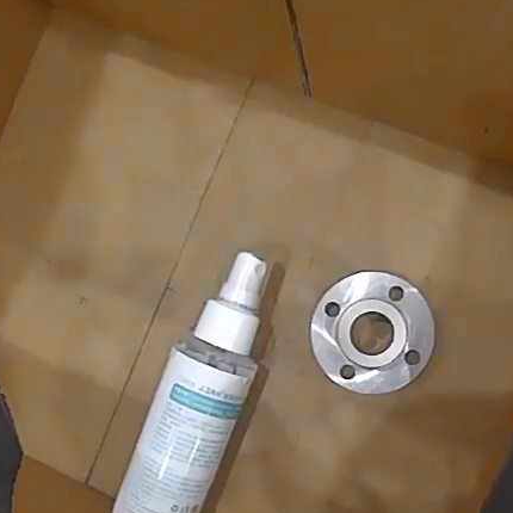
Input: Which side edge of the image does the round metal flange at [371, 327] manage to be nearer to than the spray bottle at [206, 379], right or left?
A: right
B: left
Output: A
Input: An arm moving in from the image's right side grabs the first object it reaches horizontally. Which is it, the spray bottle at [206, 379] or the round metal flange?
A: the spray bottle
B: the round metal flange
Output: B
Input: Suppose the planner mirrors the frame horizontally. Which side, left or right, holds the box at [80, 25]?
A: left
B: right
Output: B
